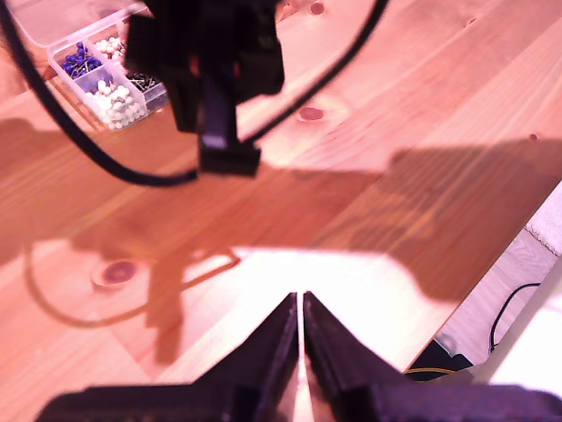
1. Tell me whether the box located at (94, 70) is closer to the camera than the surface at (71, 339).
no
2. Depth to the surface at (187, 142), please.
Roughly 25.9 centimetres.
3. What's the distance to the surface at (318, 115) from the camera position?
It's about 28.3 centimetres away.
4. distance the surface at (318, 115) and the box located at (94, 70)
Straight line: 14.4 centimetres.
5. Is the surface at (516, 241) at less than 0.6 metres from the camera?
no
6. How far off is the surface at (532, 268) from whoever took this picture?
Estimated at 104.9 centimetres.
